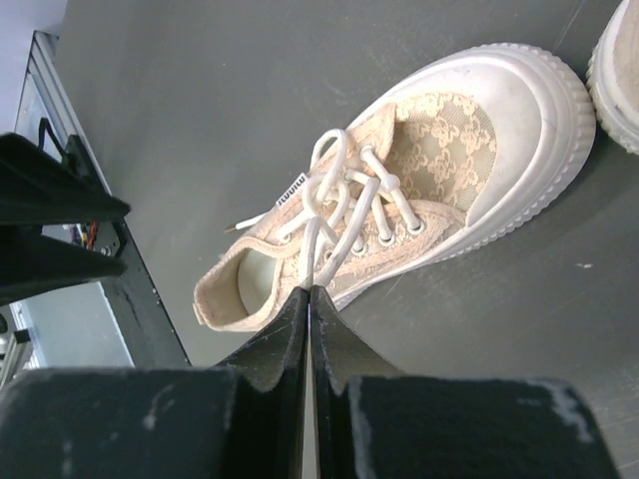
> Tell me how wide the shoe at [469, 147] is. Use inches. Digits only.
3.5
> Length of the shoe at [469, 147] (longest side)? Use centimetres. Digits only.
23.1
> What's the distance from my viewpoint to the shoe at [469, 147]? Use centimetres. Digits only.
17.9
